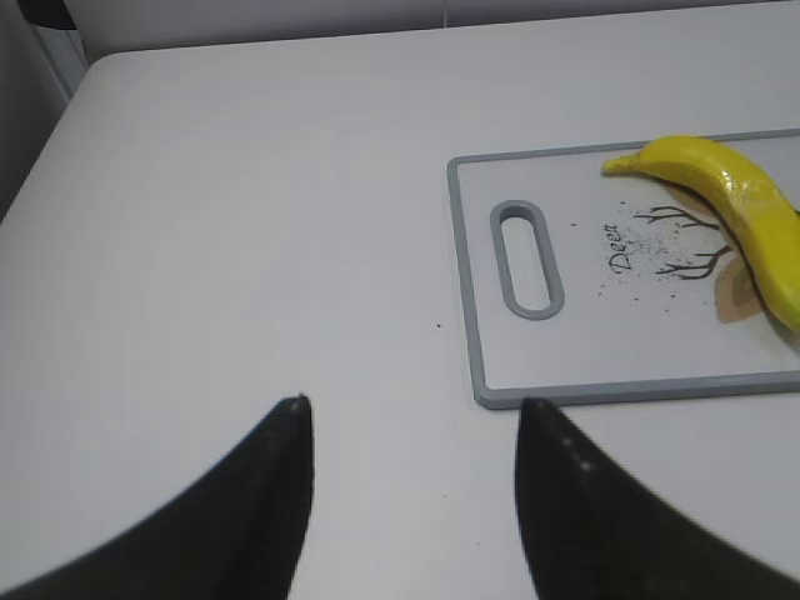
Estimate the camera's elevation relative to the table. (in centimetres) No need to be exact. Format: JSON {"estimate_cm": 34}
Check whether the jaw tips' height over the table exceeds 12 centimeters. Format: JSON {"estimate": true}
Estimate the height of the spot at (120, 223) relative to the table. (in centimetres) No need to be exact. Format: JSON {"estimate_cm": 0}
